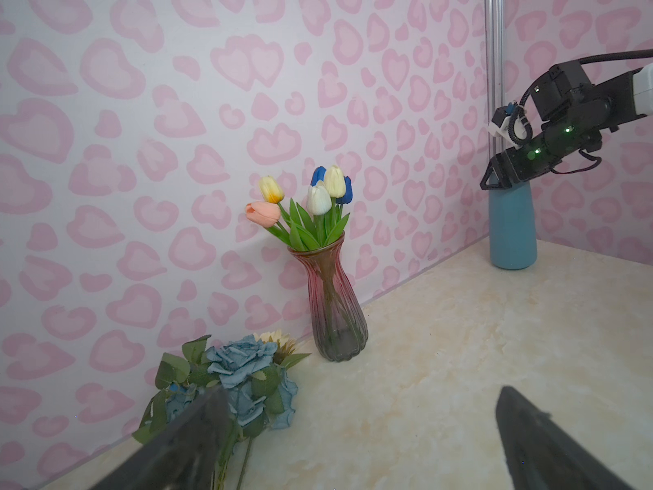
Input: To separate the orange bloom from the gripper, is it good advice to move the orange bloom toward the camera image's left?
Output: yes
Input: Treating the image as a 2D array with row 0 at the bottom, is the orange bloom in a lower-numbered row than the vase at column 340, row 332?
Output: no
